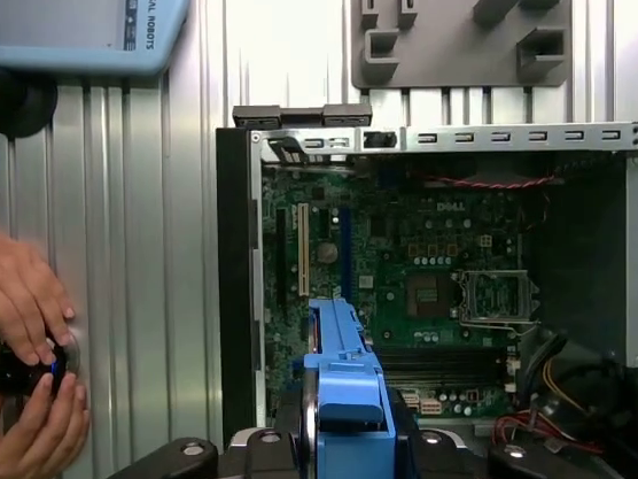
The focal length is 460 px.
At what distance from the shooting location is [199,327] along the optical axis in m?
0.454

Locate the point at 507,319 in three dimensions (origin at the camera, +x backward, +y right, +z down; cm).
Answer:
(-41.7, 17.2, 7.3)

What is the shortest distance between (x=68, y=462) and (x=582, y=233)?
510 millimetres

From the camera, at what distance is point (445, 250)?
0.431 meters

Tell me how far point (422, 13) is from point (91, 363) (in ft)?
1.572

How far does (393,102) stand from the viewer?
1.455ft

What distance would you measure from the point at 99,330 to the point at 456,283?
0.357 meters

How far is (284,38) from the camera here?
44.2cm

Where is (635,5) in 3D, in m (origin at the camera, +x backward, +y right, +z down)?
(-0.440, 0.308, -0.228)

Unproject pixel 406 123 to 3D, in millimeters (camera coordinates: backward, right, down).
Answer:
(-447, 86, -114)

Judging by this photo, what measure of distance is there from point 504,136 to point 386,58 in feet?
0.554

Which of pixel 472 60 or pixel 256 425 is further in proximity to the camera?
pixel 472 60

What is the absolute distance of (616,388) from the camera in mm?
442

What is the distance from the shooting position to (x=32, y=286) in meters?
0.416

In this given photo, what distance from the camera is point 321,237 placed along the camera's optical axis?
1.401 feet

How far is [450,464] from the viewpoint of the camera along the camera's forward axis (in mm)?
101

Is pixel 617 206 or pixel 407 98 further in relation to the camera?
pixel 407 98

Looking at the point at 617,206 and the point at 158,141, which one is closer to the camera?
the point at 617,206

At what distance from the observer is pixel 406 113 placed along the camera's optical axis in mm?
447

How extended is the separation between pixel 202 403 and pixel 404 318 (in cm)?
22.0

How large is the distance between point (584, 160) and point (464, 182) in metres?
0.102
